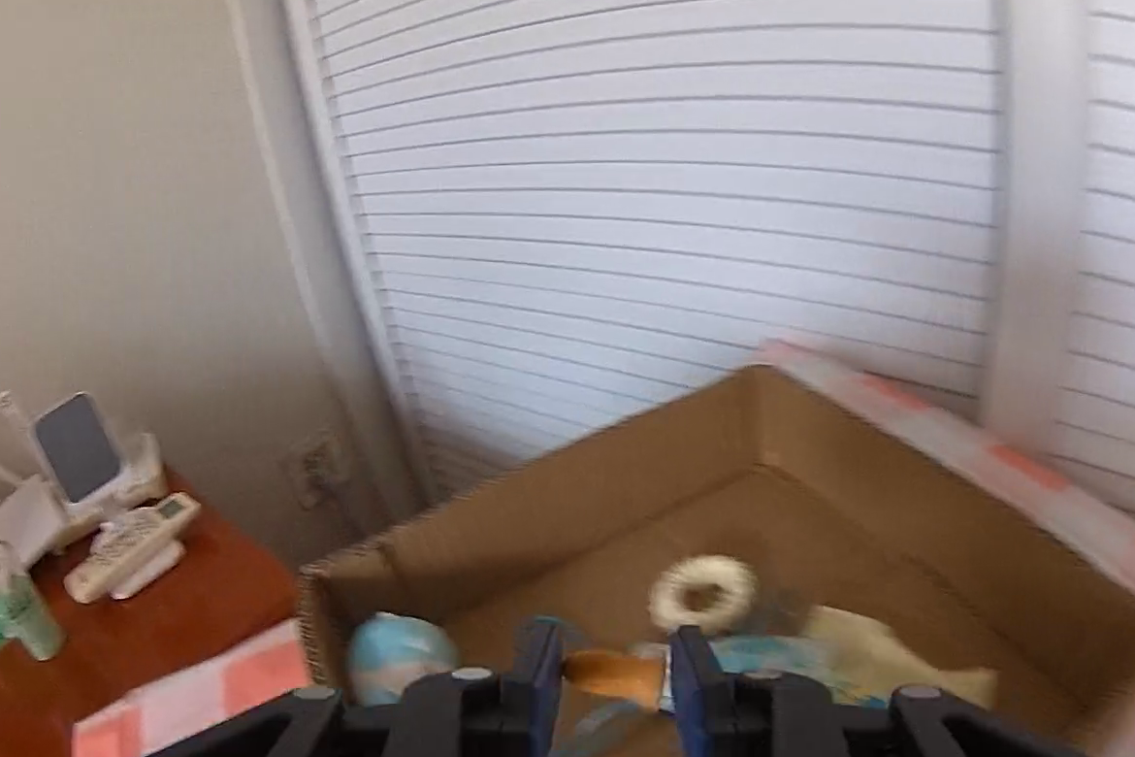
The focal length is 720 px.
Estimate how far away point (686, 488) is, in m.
0.385
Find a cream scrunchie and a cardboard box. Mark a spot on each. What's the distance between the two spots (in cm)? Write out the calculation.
Cream scrunchie: pixel (721, 574), depth ≈ 31.8 cm
Cardboard box: pixel (754, 469), depth ≈ 39.8 cm
Offset in the image plane ≈ 5.6 cm
Depth offset = 39.8 − 31.8 = 8.0 cm
Straight-line distance = √(offset in the image plane² + depth offset²) = √(5.6² + 8.0²) = 9.8 cm
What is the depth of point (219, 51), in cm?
64.4
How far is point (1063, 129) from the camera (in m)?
0.297
